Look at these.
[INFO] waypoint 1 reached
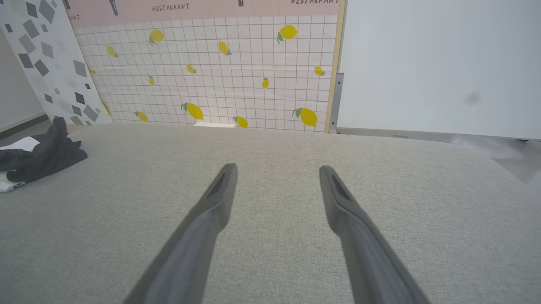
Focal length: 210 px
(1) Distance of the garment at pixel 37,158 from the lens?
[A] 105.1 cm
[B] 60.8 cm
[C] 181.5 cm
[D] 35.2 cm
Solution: [D]
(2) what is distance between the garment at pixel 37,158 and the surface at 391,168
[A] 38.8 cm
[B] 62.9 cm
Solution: [B]
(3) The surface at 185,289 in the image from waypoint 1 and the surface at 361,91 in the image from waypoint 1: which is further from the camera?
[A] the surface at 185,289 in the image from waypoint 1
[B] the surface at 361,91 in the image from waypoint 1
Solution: [B]
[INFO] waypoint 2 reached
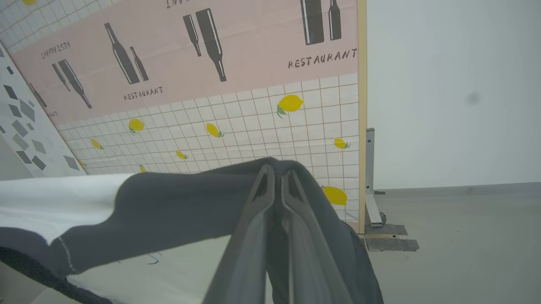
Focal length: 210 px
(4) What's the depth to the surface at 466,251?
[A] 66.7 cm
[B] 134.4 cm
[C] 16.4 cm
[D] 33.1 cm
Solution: [A]
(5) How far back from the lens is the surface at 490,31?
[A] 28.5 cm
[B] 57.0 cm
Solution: [B]
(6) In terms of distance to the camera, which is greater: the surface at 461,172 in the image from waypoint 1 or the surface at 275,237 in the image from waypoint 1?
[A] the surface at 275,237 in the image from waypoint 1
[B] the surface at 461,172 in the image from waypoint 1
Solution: [B]
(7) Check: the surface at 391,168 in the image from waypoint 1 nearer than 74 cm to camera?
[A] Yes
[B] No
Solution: [A]
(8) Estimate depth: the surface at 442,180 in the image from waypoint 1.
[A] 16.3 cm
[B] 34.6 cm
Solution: [B]
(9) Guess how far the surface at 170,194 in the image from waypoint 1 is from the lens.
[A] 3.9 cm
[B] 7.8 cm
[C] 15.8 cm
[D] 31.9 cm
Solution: [D]
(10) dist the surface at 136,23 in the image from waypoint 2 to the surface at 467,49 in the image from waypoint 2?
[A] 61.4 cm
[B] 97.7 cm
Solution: [B]
